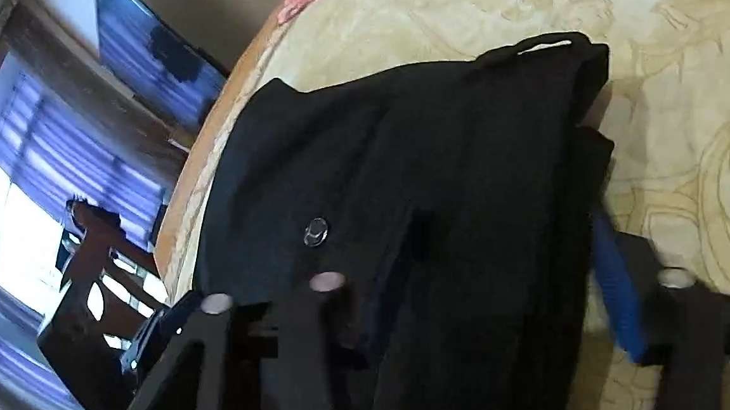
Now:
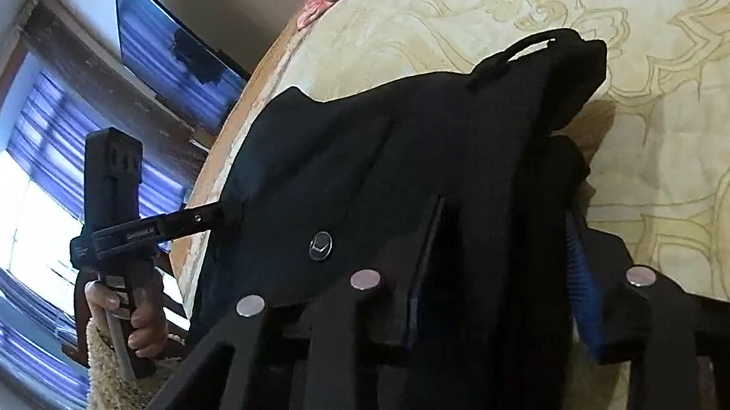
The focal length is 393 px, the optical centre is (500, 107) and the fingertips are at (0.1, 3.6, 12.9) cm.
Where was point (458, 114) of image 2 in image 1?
[457, 105]
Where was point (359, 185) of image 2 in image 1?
[351, 175]
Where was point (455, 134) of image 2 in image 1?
[454, 125]
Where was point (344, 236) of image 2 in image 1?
[339, 222]
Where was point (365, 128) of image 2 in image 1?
[354, 119]
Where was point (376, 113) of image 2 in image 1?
[365, 103]
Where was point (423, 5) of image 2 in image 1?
out of view
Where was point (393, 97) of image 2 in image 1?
[382, 87]
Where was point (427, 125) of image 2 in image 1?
[422, 116]
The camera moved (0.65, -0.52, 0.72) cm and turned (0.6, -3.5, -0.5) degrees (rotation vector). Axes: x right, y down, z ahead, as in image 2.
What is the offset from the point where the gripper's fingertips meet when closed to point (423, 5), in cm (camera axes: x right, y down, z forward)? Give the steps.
Match in image 1: out of view, so can't triangulate
Depth ≈ 30.1 cm
Right of the camera ≈ -6.1 cm
Down from the camera ≈ -8.1 cm
Offset = (right, down, depth) − fingertips = (-6.1, -8.1, 30.1) − (0.1, 3.6, 12.9) = (-6.2, -11.7, 17.2) cm
Between the fingers? no
